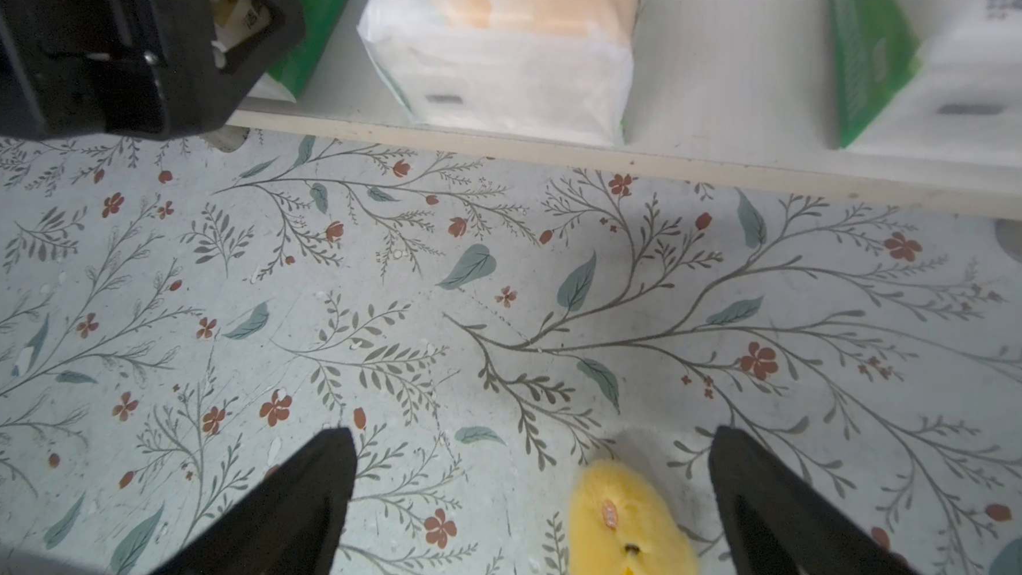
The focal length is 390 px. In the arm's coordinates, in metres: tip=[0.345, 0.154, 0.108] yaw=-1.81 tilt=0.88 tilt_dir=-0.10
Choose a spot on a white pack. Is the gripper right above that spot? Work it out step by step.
White pack: at (499, 18)
Where the gripper would land: (565, 435)
Error right in the image ≈ -0.006 m
Error up in the image ≈ 0.106 m
Image right, in the arm's axes = (cos(yaw), sin(yaw)) = (cos(-1.81), sin(-1.81)) = (-0.237, -0.972)
Image up, in the arm's axes = (-sin(yaw), cos(yaw)) = (0.972, -0.237)
Move = error right × image right + error up × image up = -0.006 × (-0.237, -0.972) + 0.106 × (0.972, -0.237) = (0.104, -0.019) m
Target = tip + move = (0.345, 0.154) + (0.104, -0.019) = (0.449, 0.135) m
Distance to move = √(0.104² + (-0.019)²) = 0.106 m
Lined up (within 0.02 m)? 0.106 ≥ 0.02, so no
